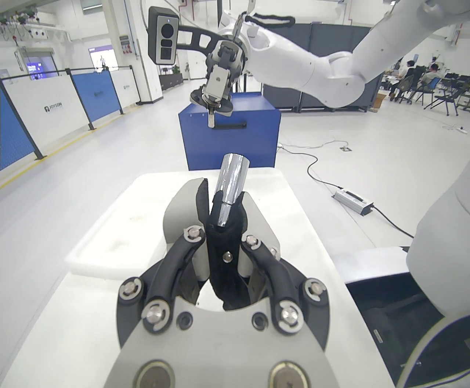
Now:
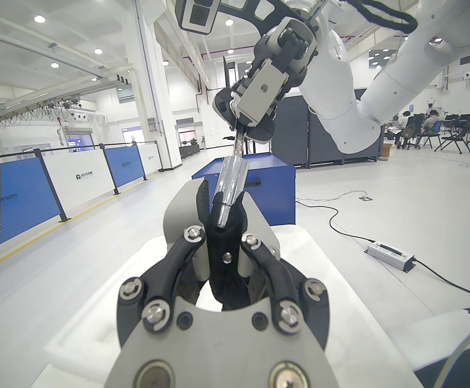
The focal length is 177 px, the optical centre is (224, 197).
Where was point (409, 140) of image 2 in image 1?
[403, 93]
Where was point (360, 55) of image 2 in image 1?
out of view
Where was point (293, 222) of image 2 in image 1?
[273, 165]
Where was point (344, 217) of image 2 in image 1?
[322, 165]
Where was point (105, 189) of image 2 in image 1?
[78, 123]
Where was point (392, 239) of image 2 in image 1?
[358, 187]
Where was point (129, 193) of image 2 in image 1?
[106, 129]
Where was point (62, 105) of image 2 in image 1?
[17, 20]
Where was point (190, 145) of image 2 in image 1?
[171, 74]
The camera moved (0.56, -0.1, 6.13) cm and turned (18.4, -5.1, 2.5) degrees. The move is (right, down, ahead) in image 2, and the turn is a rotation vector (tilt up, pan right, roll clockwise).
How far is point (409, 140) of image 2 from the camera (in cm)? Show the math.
Same point in image 1: (403, 93)
Lens distortion: too large to triangulate
Estimated depth ≈ 476.7 cm
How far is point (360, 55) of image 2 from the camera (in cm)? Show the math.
Same point in image 1: out of view, so can't triangulate
Estimated depth ≈ 580.0 cm
